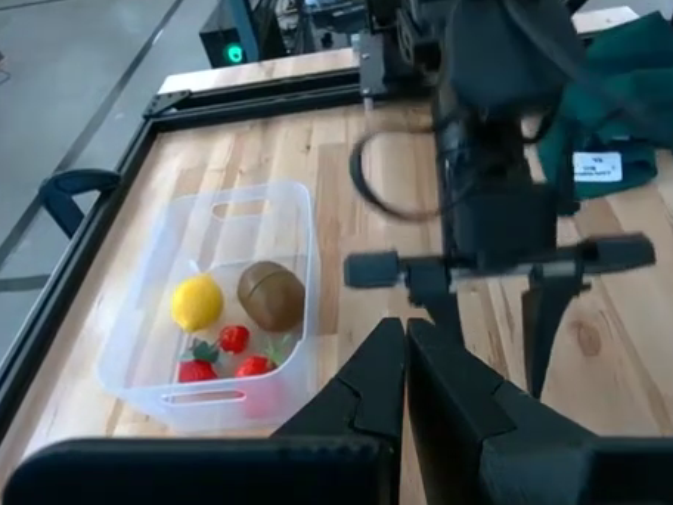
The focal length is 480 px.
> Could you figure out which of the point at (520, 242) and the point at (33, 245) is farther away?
The point at (33, 245).
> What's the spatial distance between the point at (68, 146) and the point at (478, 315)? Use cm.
Approx. 280.9 cm.
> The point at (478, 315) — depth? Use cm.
Approx. 39.6 cm.
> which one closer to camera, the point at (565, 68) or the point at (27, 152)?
The point at (565, 68).
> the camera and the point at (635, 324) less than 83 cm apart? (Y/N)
Y.
